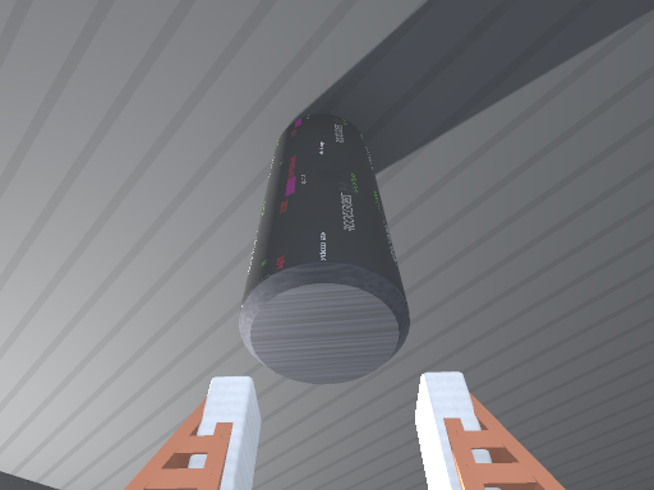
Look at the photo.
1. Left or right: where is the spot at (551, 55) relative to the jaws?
right
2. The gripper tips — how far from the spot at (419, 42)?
roughly 6.9 inches
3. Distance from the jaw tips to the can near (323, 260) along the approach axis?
roughly 1.3 inches
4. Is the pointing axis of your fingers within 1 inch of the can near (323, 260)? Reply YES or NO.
YES
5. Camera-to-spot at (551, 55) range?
roughly 8.0 inches
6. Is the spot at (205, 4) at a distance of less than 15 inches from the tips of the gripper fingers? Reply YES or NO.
YES
